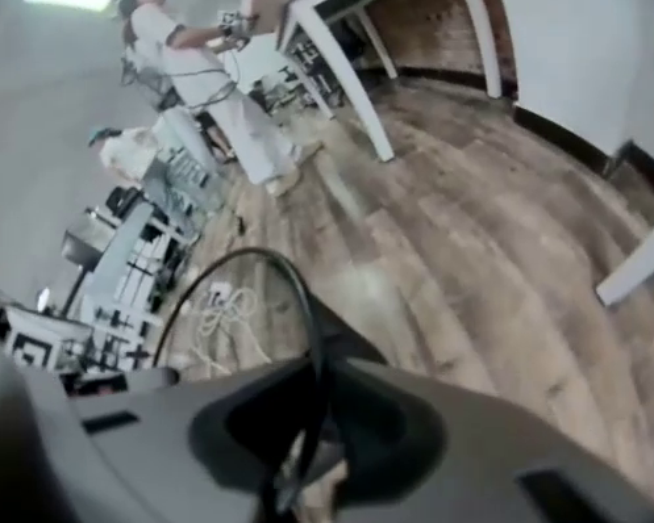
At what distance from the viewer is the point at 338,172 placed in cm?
100.7

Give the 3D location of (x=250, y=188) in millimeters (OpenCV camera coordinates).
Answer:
(-727, -701, 1744)

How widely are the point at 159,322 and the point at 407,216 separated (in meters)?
2.156

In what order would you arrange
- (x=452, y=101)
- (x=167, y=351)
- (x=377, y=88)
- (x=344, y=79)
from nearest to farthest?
(x=344, y=79)
(x=452, y=101)
(x=167, y=351)
(x=377, y=88)

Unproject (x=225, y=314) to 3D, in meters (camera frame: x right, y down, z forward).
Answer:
(-0.539, 0.285, 0.957)

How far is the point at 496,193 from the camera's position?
48.7 cm

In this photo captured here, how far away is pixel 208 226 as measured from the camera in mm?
1991

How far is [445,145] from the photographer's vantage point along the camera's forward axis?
69.1 centimetres

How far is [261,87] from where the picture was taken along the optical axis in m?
3.589

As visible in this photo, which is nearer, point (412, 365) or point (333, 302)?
point (412, 365)

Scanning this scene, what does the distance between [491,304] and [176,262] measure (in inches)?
116.08

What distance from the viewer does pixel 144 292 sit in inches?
82.88

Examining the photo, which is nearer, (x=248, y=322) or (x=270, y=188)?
(x=248, y=322)

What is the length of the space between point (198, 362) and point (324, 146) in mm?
1601

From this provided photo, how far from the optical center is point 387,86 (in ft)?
4.352

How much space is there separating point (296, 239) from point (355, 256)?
1.156 feet

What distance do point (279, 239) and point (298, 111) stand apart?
2.665 m

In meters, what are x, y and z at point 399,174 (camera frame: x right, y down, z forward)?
(0.301, -0.363, 0.756)

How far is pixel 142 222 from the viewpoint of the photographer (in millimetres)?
1676

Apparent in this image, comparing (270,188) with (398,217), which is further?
(270,188)

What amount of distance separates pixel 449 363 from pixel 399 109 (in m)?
1.363

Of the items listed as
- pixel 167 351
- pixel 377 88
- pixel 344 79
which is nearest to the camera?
pixel 344 79

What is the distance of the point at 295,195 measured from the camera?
3.763ft
